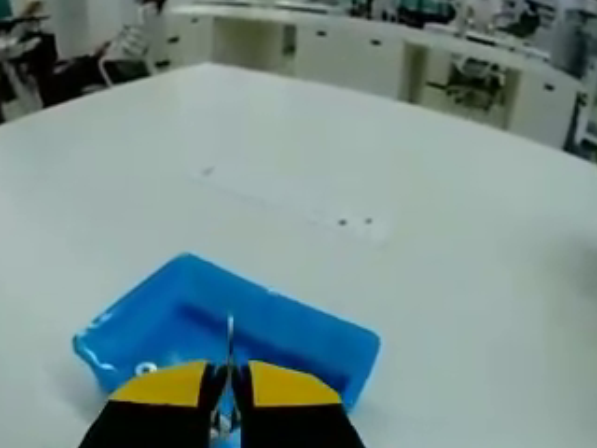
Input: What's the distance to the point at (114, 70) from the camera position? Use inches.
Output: Close to 76.0 inches.
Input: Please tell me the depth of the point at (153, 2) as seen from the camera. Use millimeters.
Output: Somewhere near 1861 millimeters.
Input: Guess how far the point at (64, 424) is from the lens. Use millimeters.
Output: The camera is 209 millimeters from the point at (64, 424).
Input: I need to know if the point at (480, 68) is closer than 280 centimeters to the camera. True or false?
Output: false
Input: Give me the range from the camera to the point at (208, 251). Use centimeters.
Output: I'd estimate 38.9 centimeters.
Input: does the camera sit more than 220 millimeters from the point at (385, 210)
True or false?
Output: true
